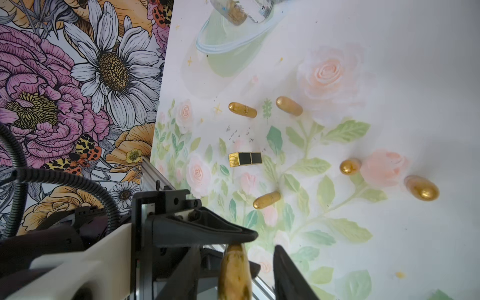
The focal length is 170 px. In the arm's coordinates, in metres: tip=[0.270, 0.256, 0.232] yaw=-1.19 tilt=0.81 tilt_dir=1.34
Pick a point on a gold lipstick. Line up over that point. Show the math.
Gold lipstick: pixel (235, 270)
Going straight down, the gripper lands at: (330, 187)
Offset right in the picture ≈ -0.003 m
Offset up in the picture ≈ -0.012 m
Picture right, in the arm's axes = (cos(yaw), sin(yaw)) = (cos(-1.19), sin(-1.19)) = (0.372, -0.928)
Picture up, in the arm's axes = (-sin(yaw), cos(yaw)) = (0.928, 0.372)
Move = offset right · picture right + offset up · picture up = -0.003 · (0.372, -0.928) + (-0.012) · (0.928, 0.372) = (-0.012, -0.002) m
Goal = tip + move = (0.270, 0.256) + (-0.012, -0.002) = (0.258, 0.254) m
Length of the move = √((-0.012)² + (-0.002)²) = 0.012 m
Lined up to begin with (within 0.02 m)? 0.012 < 0.02, so yes
